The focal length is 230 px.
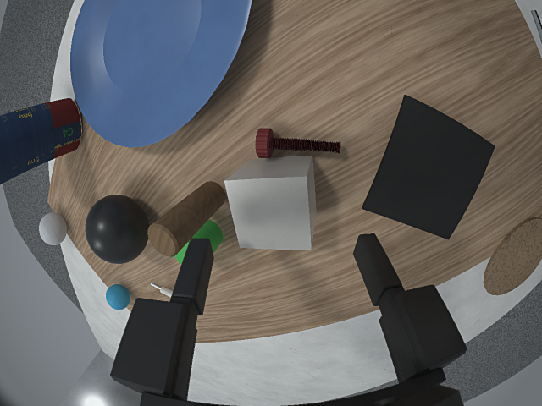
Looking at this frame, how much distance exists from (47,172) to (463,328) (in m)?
2.474

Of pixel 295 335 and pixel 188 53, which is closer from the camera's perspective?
pixel 188 53

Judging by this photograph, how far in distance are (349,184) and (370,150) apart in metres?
0.028

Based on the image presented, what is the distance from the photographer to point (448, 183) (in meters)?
0.123

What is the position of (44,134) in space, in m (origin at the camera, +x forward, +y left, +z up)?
(0.133, 0.220, 0.066)

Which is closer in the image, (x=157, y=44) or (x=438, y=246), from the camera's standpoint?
(x=157, y=44)

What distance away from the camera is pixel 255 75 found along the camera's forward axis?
5.09 inches

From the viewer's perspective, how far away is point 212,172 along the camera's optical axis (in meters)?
0.168

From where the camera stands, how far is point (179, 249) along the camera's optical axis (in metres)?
0.117

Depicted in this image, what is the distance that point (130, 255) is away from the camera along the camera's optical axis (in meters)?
0.170

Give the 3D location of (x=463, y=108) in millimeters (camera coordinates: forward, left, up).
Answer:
(102, -128, 63)

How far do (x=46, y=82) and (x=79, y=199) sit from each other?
1.727 meters

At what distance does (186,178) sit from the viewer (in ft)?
0.578

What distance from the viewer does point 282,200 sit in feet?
0.377

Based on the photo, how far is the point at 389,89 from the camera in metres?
0.113

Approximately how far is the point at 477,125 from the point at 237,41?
0.165 meters

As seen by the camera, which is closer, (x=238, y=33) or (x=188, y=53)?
(x=238, y=33)
